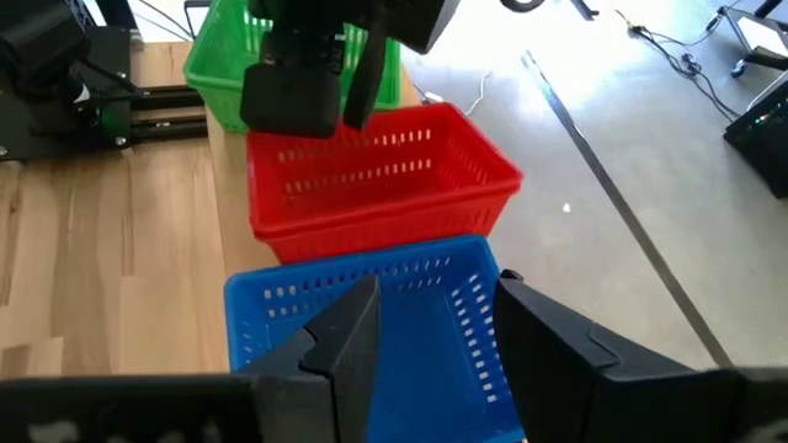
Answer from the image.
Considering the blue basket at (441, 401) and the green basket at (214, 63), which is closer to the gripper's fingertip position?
the blue basket
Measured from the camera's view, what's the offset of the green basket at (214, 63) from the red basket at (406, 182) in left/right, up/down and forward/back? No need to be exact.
left by 0.16 m, up by 0.10 m, back by 0.04 m
